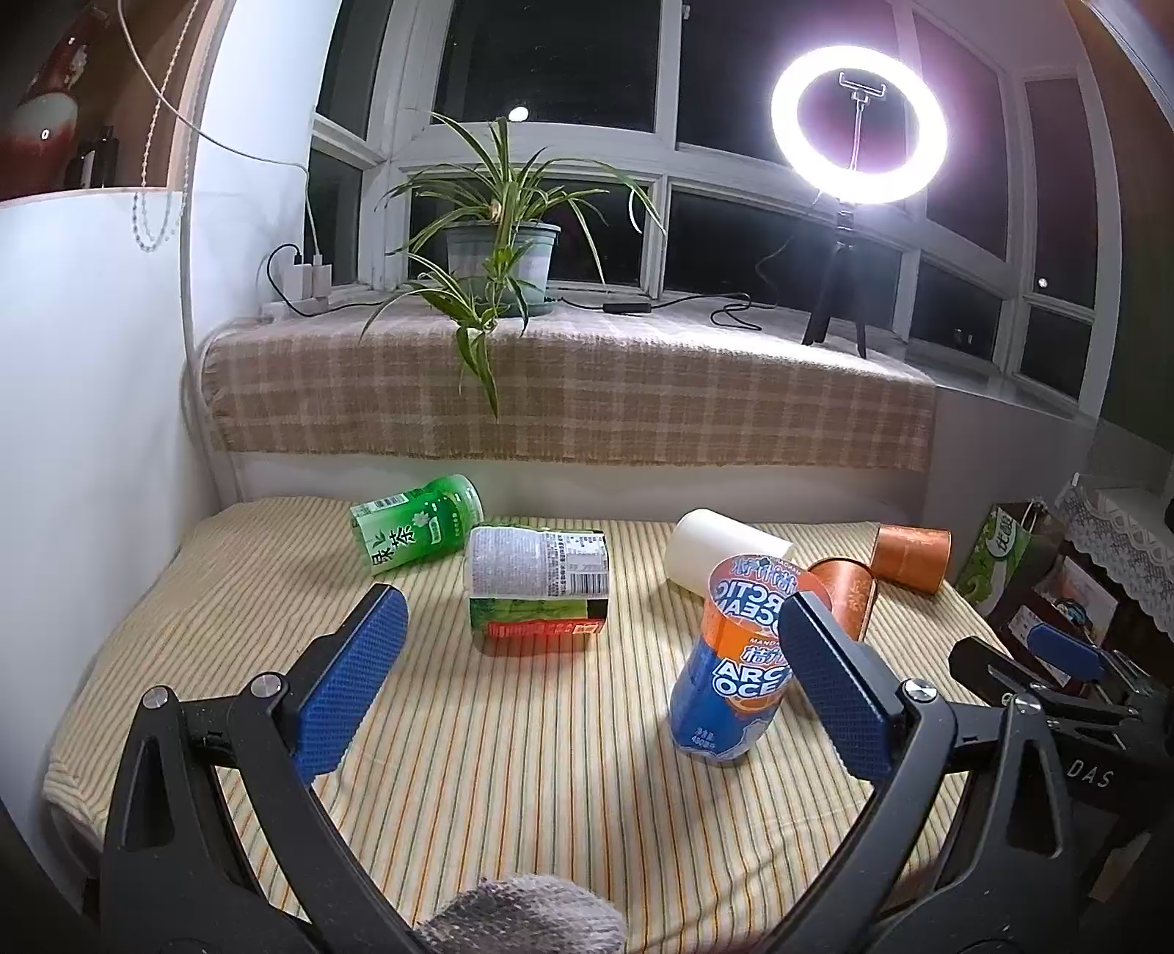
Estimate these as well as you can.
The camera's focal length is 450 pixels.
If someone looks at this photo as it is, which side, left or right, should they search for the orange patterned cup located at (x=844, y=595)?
right

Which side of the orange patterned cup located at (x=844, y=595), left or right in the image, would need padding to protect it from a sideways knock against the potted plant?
left

